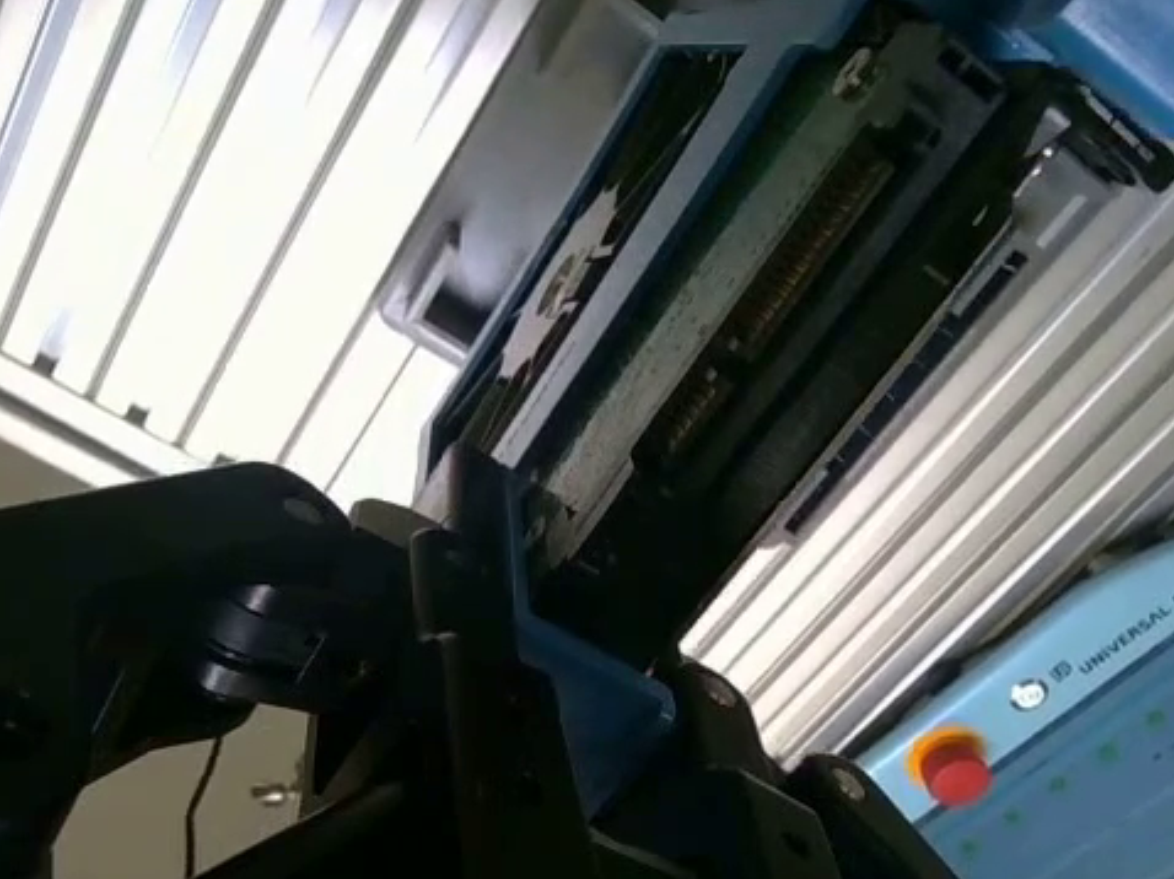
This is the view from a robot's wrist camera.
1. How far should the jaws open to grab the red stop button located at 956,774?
2.8 cm
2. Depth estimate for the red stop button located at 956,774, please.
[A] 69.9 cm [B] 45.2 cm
B
